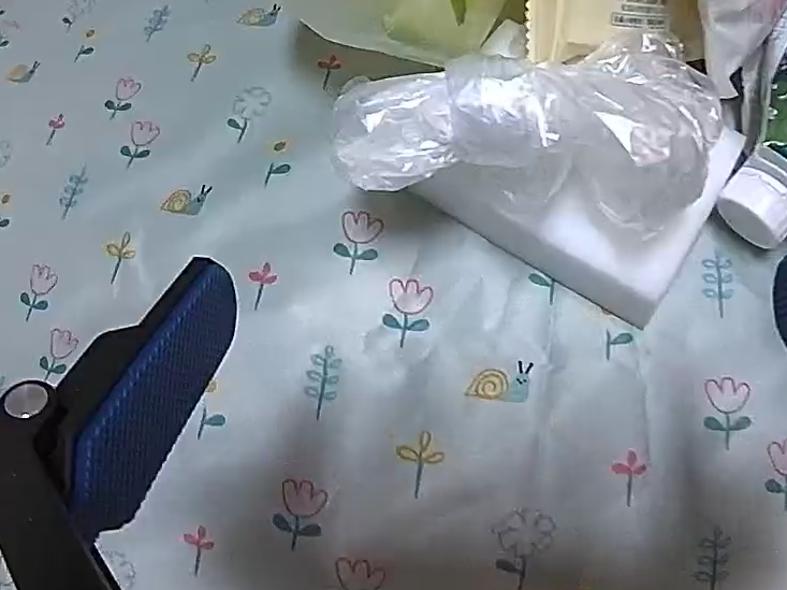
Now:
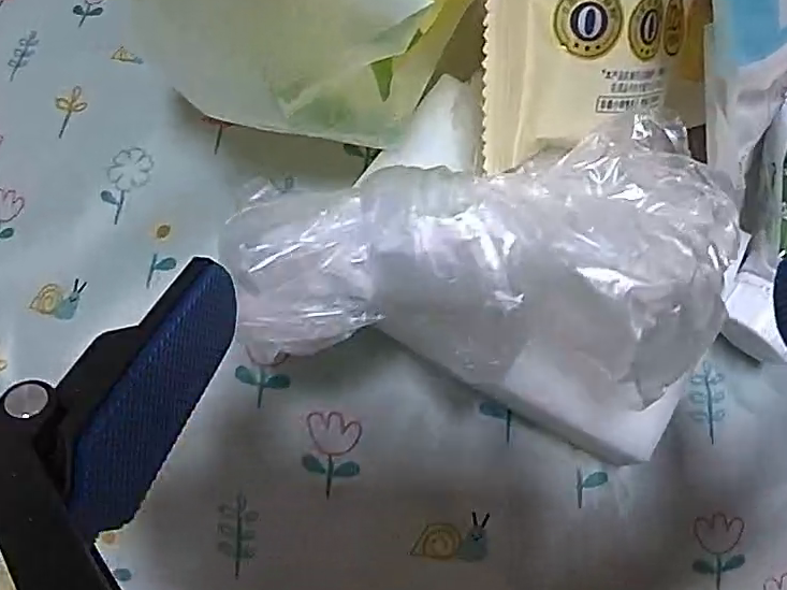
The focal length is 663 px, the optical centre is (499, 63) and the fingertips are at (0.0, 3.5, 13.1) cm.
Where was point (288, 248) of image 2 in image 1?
[390, 105]
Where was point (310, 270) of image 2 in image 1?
[406, 119]
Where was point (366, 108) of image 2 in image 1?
[446, 32]
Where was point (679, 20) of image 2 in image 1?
out of view
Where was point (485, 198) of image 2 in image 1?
[532, 71]
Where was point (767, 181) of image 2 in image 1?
[758, 94]
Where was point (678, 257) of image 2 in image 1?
[668, 115]
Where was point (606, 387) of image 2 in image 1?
[622, 235]
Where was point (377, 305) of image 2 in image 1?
[454, 145]
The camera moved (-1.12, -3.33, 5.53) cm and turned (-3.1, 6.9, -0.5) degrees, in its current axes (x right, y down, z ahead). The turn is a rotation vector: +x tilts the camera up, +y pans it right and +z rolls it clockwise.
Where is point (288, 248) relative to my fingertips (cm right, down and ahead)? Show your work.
In image 1: (390, 105)
Lens distortion: noticeable, but triangulation still works here
Without the rotation = (390, 105) rotated by (3.1, -6.9, 0.5) degrees = (306, 68)
Disparity in y = 68 - 248 = -180 px
Pixels from centre = 68 - 63 = 5 px
Depth = (focal length · move down - pixels from centre · move ahead) / disparity = (663 · (-3.33) - 5 · 5.53) / (-180) = (-2207.79 - 27.65) / (-180) = -2235.44 / (-180) = 12.4 cm
Right of the camera ≈ -4.2 cm
Down from the camera ≈ 3.7 cm
Offset = (right, down, depth) - fingertips = (-4.2, 3.7, 12.4) - (0.0, 3.5, 13.1) = (-4.2, 0.2, -0.7) cm
Is that point where the fingertips would close? maybe
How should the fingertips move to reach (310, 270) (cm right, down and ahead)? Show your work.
In image 1: (406, 119)
Lens distortion: noticeable, but triangulation still works here
Without the rotation = (406, 119) rotated by (3.1, -6.9, 0.5) degrees = (323, 83)
Disparity in y = 83 - 270 = -187 px
Pixels from centre = 83 - 63 = 20 px
Depth = (focal length · move down - pixels from centre · move ahead) / disparity = (663 · (-3.33) - 20 · 5.53) / (-187) = (-2207.79 - 110.6) / (-187) = -2318.39 / (-187) = 12.4 cm
Right of the camera ≈ -3.8 cm
Down from the camera ≈ 4.1 cm
Offset = (right, down, depth) - fingertips = (-3.8, 4.1, 12.4) - (0.0, 3.5, 13.1) = (-3.8, 0.6, -0.7) cm
Is that point where the fingertips would close? maybe
